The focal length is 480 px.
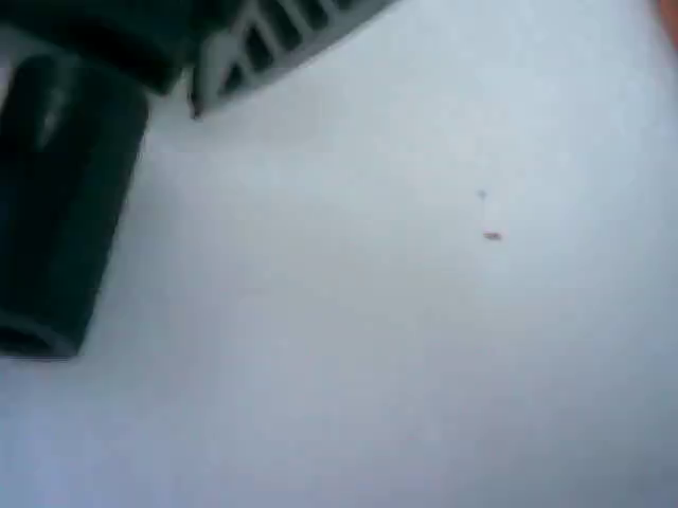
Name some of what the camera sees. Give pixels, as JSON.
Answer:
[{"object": "black sleeve", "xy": [58, 201]}]

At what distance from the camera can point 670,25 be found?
0.13 meters
